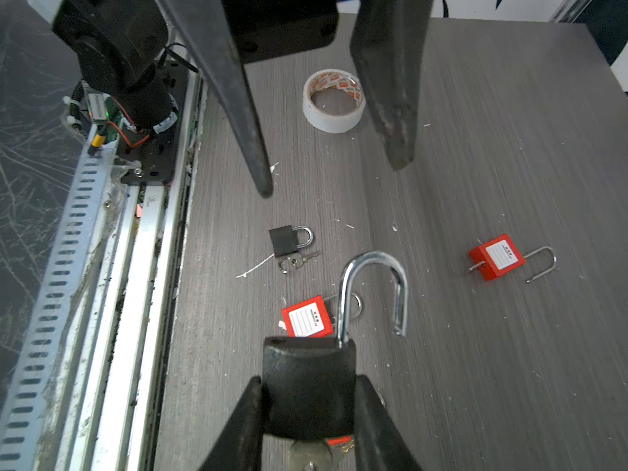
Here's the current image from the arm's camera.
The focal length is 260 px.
### which is deeper point (210, 270) or point (309, 353)
point (210, 270)

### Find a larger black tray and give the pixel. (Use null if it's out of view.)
null

### Give a pixel on the tabletop, and its distance along the optical axis in centimetres. (Use null if it's out of view.)
(520, 367), 29 centimeters

### distance camera the smaller padlock at (289, 240)
Answer in centimetres. A rough figure will do. (Use null if it's out of view.)
approximately 31 centimeters

### How far away does point (115, 175) sit from the point where this was shot? Answer in centimetres. A rough figure will do.
approximately 33 centimeters

